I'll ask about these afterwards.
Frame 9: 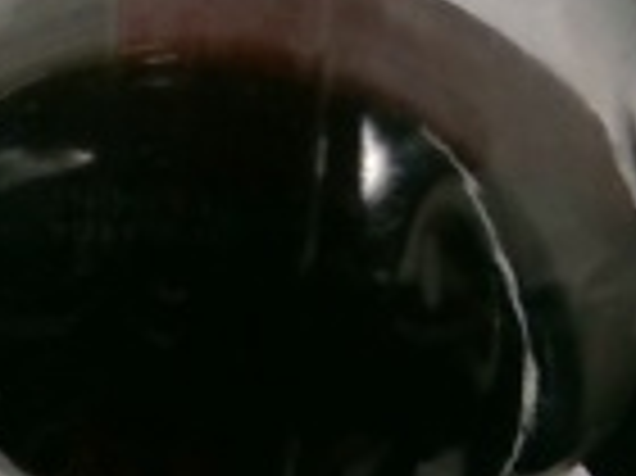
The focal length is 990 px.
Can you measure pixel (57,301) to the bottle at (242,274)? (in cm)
approx. 1.3 cm

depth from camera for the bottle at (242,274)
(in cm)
approx. 6.6 cm

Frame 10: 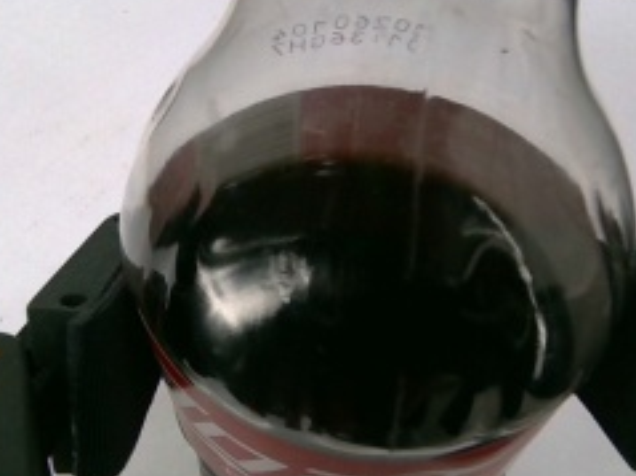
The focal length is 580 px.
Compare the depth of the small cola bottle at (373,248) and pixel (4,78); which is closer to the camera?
the small cola bottle at (373,248)

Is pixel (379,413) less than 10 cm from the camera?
yes

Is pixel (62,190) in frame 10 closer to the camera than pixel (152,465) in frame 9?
no

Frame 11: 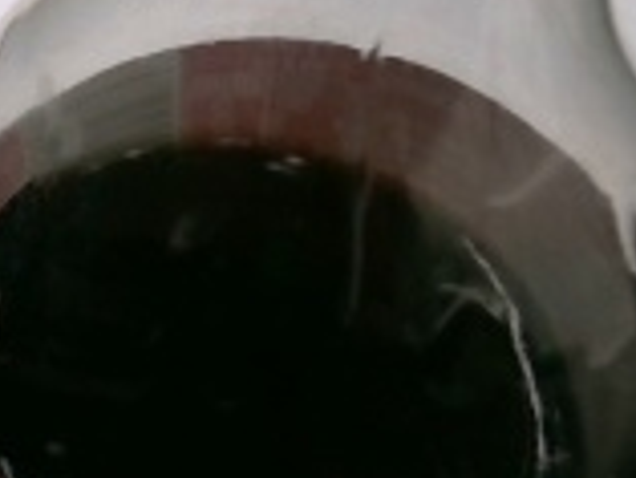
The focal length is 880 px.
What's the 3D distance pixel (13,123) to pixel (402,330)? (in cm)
approx. 3.5 cm

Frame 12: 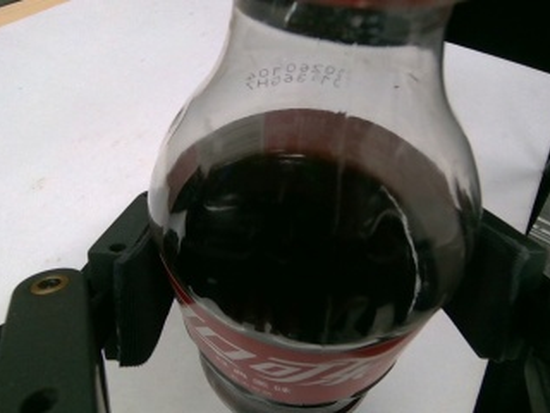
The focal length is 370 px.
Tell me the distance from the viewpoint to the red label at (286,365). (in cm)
approx. 7.6 cm

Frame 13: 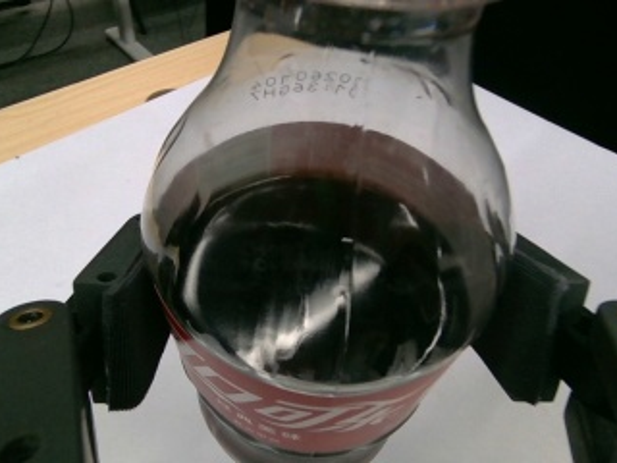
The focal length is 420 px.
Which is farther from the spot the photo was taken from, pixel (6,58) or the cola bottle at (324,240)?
pixel (6,58)

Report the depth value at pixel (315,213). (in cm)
approx. 6.6 cm

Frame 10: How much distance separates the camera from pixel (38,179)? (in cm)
approx. 25.1 cm

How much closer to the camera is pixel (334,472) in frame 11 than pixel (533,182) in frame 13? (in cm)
28.9 cm

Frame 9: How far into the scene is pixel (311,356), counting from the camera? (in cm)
approx. 6.8 cm

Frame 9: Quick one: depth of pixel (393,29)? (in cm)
approx. 6.9 cm

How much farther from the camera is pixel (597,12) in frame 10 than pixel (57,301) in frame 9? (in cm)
29.6 cm

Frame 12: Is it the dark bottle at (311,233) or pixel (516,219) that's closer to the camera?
the dark bottle at (311,233)

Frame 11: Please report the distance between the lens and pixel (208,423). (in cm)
approx. 6.6 cm

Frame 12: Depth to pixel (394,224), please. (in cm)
approx. 6.9 cm

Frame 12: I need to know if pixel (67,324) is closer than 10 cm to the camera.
yes

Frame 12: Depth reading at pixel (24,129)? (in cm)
approx. 27.2 cm

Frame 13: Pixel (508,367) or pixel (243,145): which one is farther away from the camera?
pixel (508,367)

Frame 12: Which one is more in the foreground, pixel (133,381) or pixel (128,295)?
pixel (128,295)

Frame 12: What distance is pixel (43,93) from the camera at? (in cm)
approx. 30.0 cm

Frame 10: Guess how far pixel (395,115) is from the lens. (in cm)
approx. 6.8 cm

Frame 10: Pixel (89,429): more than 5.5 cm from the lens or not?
yes

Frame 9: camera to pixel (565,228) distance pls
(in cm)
approx. 7.6 cm

